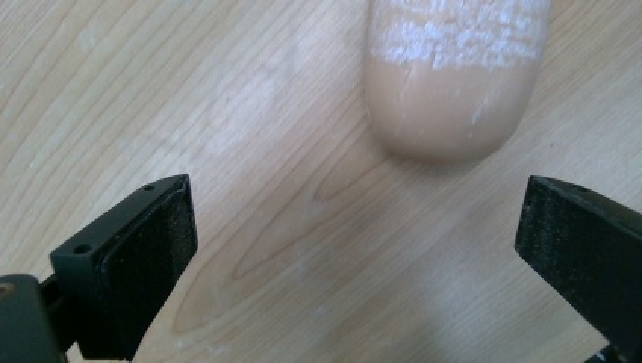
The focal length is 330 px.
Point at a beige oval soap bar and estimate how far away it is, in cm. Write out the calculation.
Location: (453, 56)
Edges: (365, 80), (533, 80)
Size in pixels = 533 - 365 = 168 px
Actual size: about 5.3 cm
Distance = focal length * actual size / size in pixels = 330 * 5.3 / 168 = 10.4 cm
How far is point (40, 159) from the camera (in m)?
0.148
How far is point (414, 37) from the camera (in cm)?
10.2
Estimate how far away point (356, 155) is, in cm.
13.4
